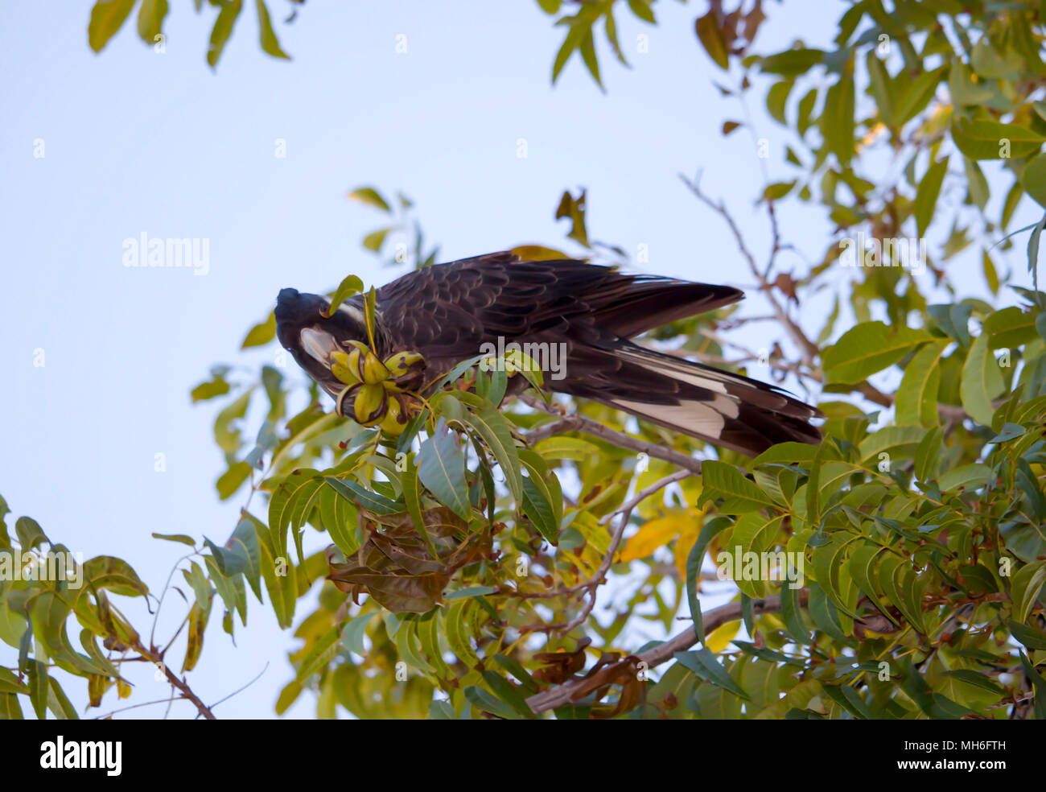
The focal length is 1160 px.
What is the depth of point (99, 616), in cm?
94.4
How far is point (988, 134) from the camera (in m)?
0.983
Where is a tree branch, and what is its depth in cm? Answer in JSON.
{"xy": [665, 648], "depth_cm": 102.2}
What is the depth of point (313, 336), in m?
1.138
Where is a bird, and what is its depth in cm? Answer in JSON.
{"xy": [563, 327], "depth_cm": 121.9}
